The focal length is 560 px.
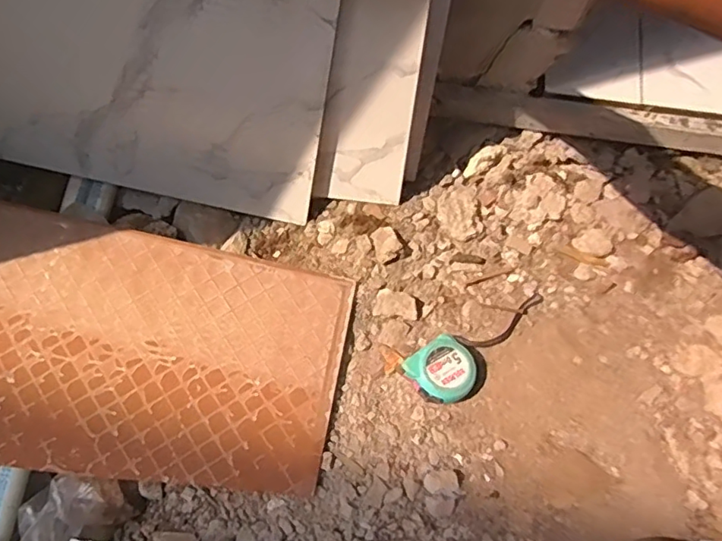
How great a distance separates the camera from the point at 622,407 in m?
0.62

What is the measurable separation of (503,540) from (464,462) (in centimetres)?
8.2

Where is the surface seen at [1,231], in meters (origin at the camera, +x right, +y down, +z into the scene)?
(-0.396, -0.045, 0.578)

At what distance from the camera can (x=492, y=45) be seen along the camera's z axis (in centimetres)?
66.9

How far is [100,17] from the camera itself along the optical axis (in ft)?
1.74

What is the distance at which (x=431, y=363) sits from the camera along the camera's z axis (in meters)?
0.58

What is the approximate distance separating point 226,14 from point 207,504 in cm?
48.3

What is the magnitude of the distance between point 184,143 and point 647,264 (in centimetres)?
55.1

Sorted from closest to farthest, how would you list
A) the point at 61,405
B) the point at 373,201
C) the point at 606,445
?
1. the point at 61,405
2. the point at 606,445
3. the point at 373,201

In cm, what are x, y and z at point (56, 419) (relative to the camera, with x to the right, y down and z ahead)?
(-31.3, 15.3, 52.7)

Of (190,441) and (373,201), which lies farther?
(373,201)

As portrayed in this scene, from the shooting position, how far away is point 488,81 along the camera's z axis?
2.301 ft

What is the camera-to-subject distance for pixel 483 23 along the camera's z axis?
0.65 meters

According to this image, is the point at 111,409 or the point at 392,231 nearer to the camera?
the point at 111,409

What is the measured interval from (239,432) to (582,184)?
505mm

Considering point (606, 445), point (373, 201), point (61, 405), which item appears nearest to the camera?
point (61, 405)

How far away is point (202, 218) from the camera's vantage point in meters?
0.70

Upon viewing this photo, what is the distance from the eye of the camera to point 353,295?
631 mm

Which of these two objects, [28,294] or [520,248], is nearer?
[28,294]

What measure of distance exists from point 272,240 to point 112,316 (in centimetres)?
22.0

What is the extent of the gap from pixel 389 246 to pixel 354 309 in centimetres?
8.1

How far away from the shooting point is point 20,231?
22.88 inches

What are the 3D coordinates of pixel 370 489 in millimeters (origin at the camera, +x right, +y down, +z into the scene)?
(9, 223, 557)
